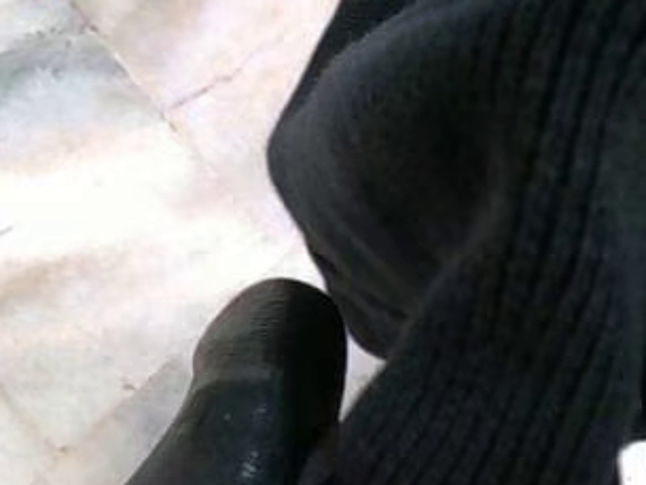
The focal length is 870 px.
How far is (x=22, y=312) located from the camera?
31.81 inches

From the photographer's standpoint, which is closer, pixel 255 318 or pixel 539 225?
pixel 539 225

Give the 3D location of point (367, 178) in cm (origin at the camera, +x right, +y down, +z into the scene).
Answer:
(0.4, -0.6, 7.9)

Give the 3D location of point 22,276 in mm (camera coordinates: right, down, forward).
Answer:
(-272, 32, 819)

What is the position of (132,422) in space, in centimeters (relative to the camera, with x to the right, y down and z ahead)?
(-16.7, 16.0, 77.5)

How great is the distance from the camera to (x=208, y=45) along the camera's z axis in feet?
2.917

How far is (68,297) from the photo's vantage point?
31.94 inches

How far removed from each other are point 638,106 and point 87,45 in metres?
0.888

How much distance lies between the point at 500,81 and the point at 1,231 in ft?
2.723

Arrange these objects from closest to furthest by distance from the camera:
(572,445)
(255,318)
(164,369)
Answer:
1. (572,445)
2. (255,318)
3. (164,369)

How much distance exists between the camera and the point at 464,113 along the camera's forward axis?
64 mm

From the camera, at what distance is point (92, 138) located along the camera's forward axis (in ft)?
2.821

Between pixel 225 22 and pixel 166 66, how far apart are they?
0.076 m

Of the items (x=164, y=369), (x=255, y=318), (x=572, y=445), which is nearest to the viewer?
(x=572, y=445)

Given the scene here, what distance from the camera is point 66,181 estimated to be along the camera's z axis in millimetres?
847

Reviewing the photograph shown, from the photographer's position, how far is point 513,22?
0.199 feet

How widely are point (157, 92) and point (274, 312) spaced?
818 millimetres

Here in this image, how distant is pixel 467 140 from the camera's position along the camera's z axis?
6.5cm

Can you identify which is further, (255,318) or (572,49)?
(255,318)

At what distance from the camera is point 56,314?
80.7 centimetres

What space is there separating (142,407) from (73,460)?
0.073 meters
